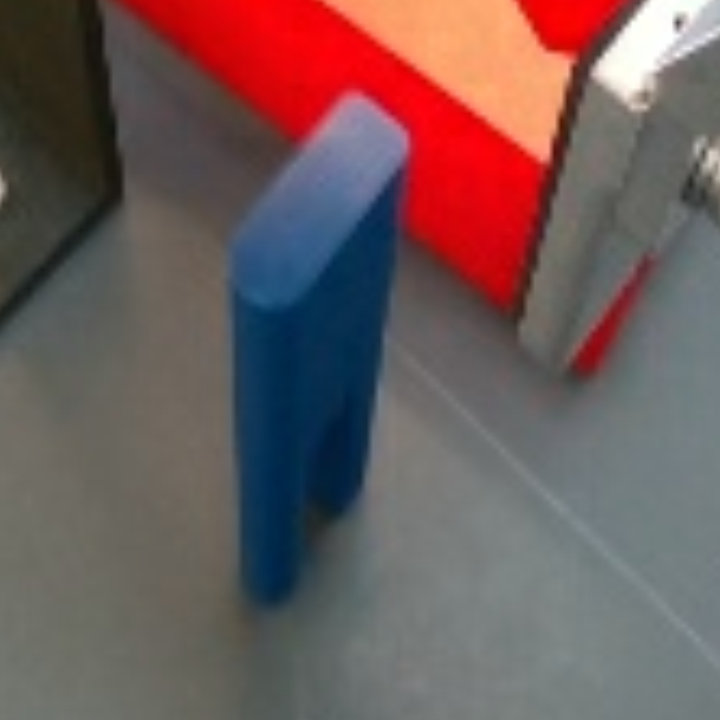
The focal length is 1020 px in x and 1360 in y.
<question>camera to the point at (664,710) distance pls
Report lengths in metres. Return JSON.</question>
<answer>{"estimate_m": 0.252}</answer>
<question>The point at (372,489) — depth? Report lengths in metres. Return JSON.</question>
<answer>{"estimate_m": 0.267}</answer>
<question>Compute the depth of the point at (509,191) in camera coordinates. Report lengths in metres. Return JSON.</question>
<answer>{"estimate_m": 0.263}</answer>
